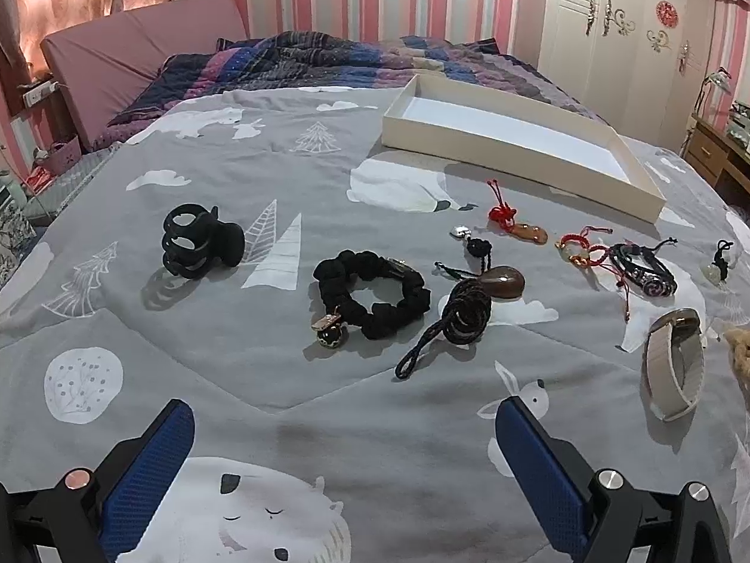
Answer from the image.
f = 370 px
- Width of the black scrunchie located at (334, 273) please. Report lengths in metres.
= 0.065
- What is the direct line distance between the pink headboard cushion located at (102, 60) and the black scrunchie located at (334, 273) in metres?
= 1.707
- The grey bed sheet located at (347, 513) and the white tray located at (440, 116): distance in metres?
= 0.466
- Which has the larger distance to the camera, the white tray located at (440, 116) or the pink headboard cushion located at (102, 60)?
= pink headboard cushion
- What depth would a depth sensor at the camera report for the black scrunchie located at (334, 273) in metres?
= 0.215
